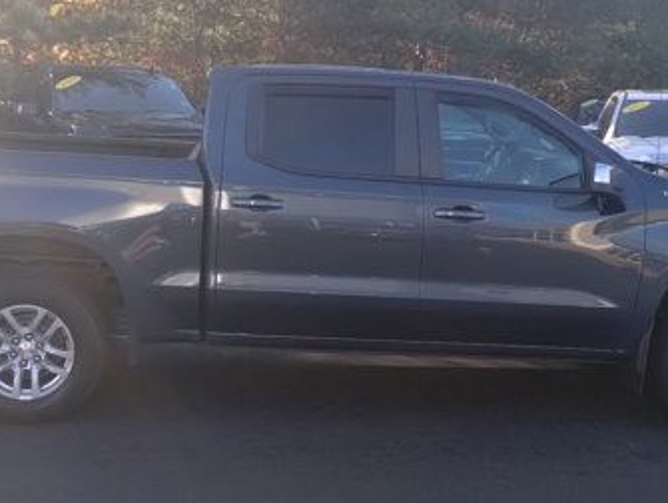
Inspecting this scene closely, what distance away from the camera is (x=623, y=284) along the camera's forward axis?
6987 mm

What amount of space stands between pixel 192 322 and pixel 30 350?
875 mm

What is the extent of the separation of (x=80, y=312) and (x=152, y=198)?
732 millimetres

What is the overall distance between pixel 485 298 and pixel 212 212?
1.50 metres

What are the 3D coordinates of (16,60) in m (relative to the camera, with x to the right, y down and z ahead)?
(-5.15, -3.09, 21.20)

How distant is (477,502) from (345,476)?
0.67 meters

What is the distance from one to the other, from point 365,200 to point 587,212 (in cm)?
118

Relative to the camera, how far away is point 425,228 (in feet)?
22.6

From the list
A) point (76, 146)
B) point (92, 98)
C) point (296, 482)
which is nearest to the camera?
point (296, 482)

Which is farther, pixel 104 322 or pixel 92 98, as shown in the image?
pixel 92 98

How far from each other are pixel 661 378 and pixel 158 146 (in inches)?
125

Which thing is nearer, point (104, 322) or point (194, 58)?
point (104, 322)

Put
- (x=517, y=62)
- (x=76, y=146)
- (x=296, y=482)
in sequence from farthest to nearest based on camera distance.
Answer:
(x=517, y=62) > (x=76, y=146) > (x=296, y=482)

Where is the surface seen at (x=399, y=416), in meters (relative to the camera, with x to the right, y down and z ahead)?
(0.36, 0.91, 7.35)

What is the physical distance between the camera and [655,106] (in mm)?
14320

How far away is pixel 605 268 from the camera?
274 inches

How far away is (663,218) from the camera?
7003 mm

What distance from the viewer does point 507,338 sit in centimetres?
704

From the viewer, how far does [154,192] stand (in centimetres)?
680

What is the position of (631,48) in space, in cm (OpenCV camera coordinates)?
(601, -409, 2650)

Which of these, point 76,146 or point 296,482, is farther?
point 76,146

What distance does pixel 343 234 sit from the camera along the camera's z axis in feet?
22.5

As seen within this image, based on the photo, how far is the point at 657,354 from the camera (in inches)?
284
